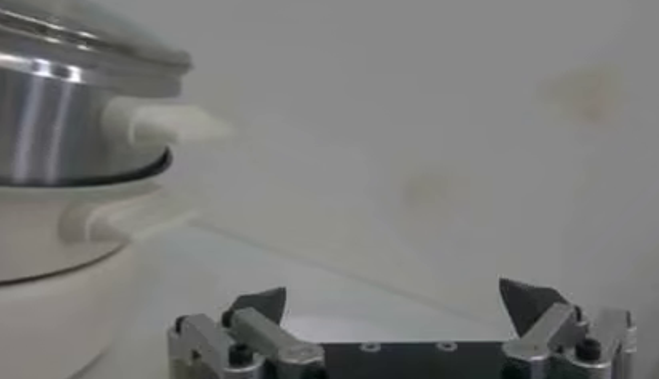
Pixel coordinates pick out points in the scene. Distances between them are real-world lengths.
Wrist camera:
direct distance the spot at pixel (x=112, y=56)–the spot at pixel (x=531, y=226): 21.4 inches.
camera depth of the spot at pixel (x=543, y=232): 26.1 inches.
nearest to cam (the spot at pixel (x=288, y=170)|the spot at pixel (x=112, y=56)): The spot at pixel (x=112, y=56).
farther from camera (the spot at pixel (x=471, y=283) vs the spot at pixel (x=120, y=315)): The spot at pixel (x=471, y=283).
